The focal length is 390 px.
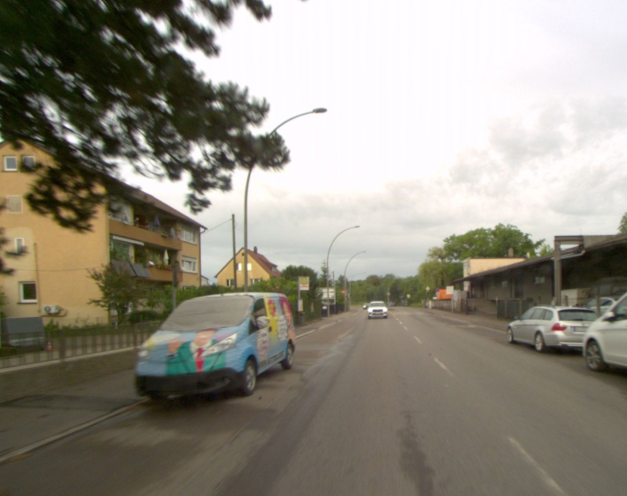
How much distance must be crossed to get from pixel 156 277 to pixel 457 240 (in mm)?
56958

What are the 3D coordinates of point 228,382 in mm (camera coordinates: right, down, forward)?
(-1263, 2098, 6141)

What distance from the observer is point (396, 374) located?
27.6 ft

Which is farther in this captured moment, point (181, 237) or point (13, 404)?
point (181, 237)

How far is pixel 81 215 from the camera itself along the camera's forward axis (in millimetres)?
8768

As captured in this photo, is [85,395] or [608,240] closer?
[85,395]

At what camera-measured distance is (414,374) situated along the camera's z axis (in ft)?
26.7

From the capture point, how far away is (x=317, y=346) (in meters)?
14.8

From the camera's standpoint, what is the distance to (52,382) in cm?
774

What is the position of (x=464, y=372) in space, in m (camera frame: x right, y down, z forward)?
(3.50, 2.83, 8.27)

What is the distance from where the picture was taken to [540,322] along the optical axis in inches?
473

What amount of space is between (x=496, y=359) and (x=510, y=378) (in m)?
2.71

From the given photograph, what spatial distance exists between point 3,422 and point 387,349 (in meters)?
9.43

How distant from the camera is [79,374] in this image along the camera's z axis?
331 inches

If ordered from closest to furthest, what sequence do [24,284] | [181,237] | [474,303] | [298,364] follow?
[298,364] → [24,284] → [181,237] → [474,303]

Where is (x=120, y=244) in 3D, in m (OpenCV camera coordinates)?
(-12.96, -0.01, 30.33)

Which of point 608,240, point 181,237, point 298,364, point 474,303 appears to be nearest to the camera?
point 298,364

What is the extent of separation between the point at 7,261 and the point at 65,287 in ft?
68.3

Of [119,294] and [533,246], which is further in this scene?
[533,246]

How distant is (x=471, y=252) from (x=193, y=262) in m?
48.1

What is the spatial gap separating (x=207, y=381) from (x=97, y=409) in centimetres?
231

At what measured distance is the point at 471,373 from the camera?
26.4 ft

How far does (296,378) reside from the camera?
8723mm
